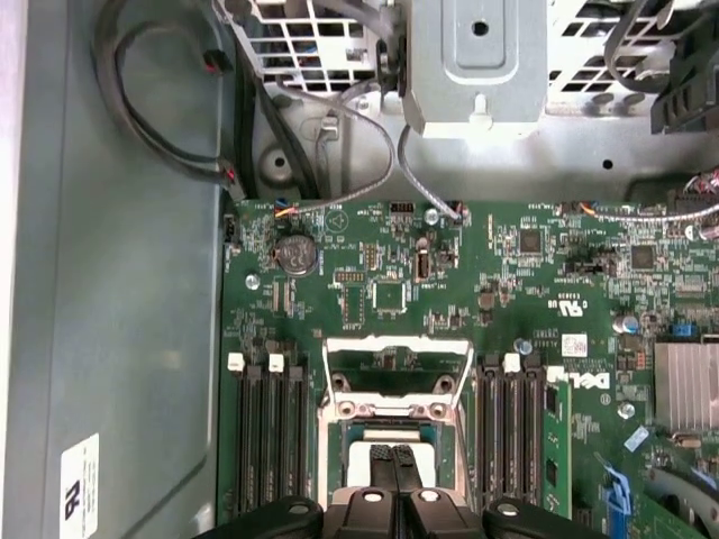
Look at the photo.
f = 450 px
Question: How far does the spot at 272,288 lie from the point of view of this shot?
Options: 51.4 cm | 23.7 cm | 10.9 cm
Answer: 23.7 cm

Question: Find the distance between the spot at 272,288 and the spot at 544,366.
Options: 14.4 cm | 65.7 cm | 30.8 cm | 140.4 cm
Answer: 14.4 cm

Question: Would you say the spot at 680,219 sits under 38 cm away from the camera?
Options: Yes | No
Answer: Yes

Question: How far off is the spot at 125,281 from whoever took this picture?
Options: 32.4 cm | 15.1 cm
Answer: 15.1 cm

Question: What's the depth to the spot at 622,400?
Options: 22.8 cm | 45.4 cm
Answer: 22.8 cm

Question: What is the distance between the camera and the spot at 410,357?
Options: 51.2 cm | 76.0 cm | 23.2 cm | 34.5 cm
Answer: 23.2 cm

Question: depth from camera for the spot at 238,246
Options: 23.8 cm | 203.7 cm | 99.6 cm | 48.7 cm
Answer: 23.8 cm

